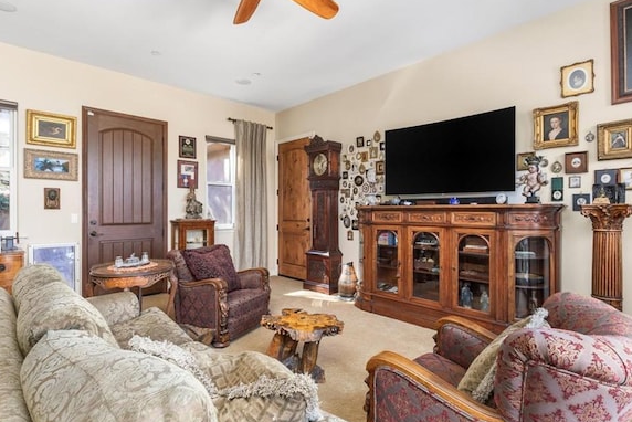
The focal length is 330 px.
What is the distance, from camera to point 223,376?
3.26 ft

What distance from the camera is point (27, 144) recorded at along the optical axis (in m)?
3.54

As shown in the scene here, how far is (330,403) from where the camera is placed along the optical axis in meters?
2.04

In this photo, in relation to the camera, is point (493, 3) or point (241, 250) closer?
point (493, 3)

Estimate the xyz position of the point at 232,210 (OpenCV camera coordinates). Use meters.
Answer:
(-1.37, -0.01, 5.38)

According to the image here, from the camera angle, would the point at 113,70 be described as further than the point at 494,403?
Yes

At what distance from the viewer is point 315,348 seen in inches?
87.8

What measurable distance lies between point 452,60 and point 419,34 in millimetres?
597

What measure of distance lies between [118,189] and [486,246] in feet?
14.0

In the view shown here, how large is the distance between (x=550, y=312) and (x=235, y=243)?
4498 millimetres

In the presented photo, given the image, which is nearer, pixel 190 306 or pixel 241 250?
pixel 190 306

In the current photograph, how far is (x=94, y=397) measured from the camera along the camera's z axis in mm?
598

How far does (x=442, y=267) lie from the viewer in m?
3.28

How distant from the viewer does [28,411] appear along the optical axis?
729 millimetres

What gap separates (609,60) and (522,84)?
0.62 meters

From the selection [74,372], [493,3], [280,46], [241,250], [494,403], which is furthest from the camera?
[241,250]

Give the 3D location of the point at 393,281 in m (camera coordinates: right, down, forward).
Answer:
(0.87, 0.78, 3.71)

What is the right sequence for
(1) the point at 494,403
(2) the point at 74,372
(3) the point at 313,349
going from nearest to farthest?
(2) the point at 74,372, (1) the point at 494,403, (3) the point at 313,349

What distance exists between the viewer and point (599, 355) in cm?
90

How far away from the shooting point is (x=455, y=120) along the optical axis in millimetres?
3443

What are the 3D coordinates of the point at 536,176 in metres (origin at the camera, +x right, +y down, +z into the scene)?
(1.96, -0.31, 2.99)

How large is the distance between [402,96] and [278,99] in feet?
6.70

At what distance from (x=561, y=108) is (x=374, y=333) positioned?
263 cm
